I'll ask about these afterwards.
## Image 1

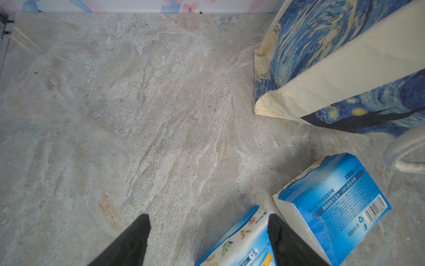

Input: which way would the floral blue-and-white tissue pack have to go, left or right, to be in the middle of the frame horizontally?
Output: left
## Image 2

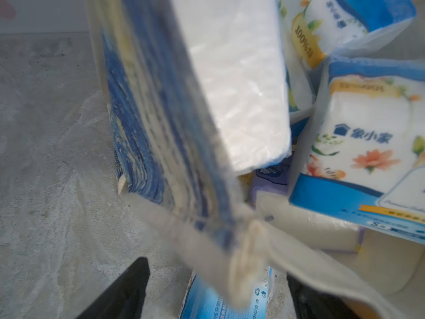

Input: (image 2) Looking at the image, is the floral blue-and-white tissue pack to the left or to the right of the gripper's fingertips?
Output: right
